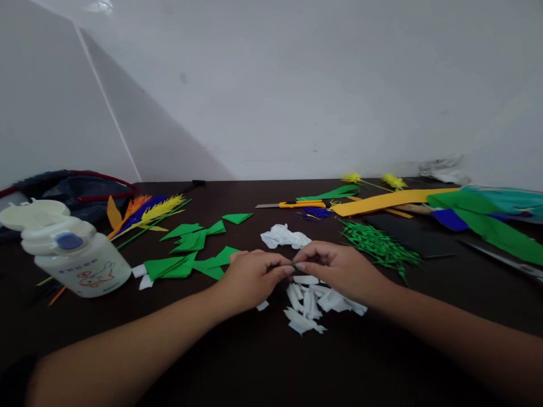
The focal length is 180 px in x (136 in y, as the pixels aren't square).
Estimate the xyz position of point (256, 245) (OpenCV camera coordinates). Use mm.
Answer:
(-34, 117, 370)

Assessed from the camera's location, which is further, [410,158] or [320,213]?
[410,158]

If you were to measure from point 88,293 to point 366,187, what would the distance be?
0.822 m

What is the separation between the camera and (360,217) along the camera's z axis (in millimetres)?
493

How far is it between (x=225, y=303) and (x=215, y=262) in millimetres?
142

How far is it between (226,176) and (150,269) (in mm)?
580

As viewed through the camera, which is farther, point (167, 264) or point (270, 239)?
point (270, 239)

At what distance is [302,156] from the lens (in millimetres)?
750

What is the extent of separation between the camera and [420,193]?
1.879 ft

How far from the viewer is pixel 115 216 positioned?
415 millimetres

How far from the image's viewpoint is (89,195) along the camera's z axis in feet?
1.376

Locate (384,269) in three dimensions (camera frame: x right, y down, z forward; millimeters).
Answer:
(187, 147, 327)

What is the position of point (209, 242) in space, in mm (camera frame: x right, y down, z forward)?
(-135, 114, 369)

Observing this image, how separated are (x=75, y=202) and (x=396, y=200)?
0.873 meters

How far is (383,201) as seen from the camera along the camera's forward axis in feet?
1.829

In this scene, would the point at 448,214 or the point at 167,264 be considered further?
the point at 448,214

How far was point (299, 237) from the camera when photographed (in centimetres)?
37.6

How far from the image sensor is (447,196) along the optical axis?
53.4 cm

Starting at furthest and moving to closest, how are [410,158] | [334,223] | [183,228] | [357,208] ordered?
[410,158] > [357,208] > [334,223] > [183,228]

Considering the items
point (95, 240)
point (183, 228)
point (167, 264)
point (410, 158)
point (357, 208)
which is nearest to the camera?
point (95, 240)

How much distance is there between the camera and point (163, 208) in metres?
0.485

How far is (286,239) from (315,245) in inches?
5.14

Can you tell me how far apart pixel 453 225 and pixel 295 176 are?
501mm
